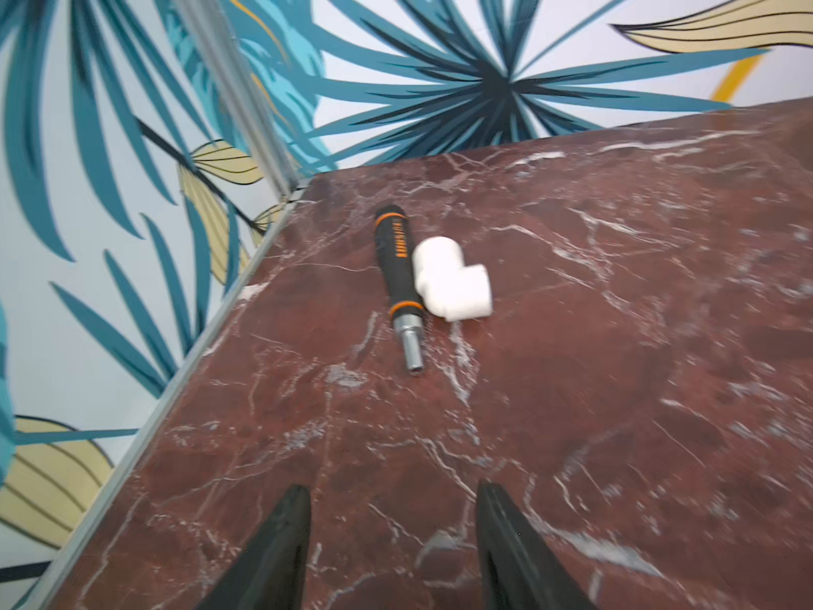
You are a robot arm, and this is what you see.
(1) Is the white plastic pipe elbow located at (454, 284) beyond where the jaws end up after a 9 cm advance along their pointing direction?
1. Yes
2. No
Solution: 1
(2) Looking at the image, is the white plastic pipe elbow located at (454, 284) situated on the gripper's left or right?
1. right
2. left
Solution: 1
